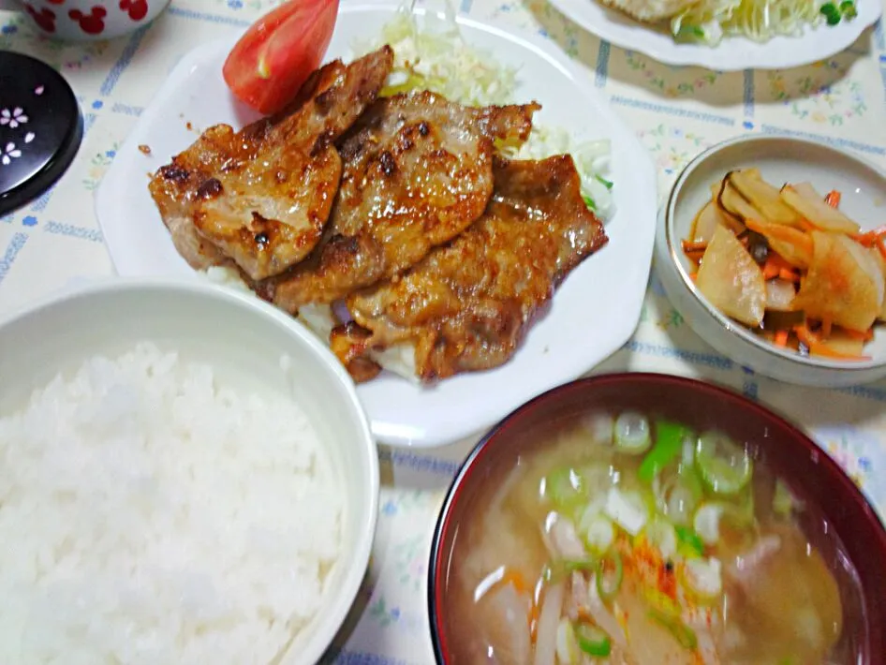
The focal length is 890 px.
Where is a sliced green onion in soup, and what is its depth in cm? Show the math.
Location: (722, 464)
Edges: (701, 435), (741, 490)
Span in the image = sqrt((741 - 701)^2 + (490 - 435)^2) = 68 px
Real span ≈ 2.2 cm
Depth = focal length * real span / span in the image = 890 * 2.2 / 68 = 28.8 cm
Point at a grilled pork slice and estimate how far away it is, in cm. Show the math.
Location: (478, 279)
Edges: (356, 376), (581, 195)
Span in the image = sqrt((581 - 356)^2 + (376 - 195)^2) = 289 px
Real span ≈ 10.6 cm
Depth = focal length * real span / span in the image = 890 * 10.6 / 289 = 32.6 cm
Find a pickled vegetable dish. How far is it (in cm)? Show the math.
Location: (790, 266)
Edges: (703, 208), (876, 324)
Span in the image = sqrt((876 - 703)^2 + (324 - 208)^2) = 208 px
Real span ≈ 7.9 cm
Depth = focal length * real span / span in the image = 890 * 7.9 / 208 = 33.8 cm
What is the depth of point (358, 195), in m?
0.335
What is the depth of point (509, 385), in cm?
31.4
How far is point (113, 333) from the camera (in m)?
0.264
